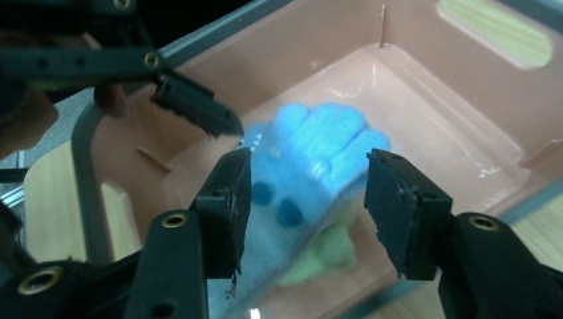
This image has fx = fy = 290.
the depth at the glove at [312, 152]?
143 millimetres

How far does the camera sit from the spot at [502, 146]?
202 millimetres

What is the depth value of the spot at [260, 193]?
146 millimetres

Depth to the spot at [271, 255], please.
135 millimetres

